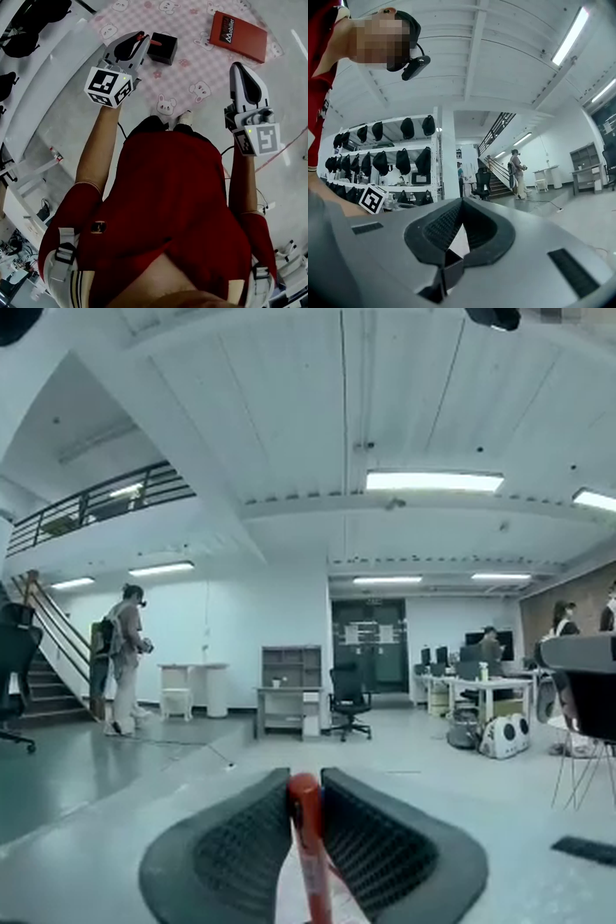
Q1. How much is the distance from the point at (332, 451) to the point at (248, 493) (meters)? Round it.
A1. 1.1 m.

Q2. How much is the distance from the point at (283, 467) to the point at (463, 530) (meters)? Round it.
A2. 2.8 m.

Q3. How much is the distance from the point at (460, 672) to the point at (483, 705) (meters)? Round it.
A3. 0.6 m.

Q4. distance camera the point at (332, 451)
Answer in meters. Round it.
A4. 2.3 m.

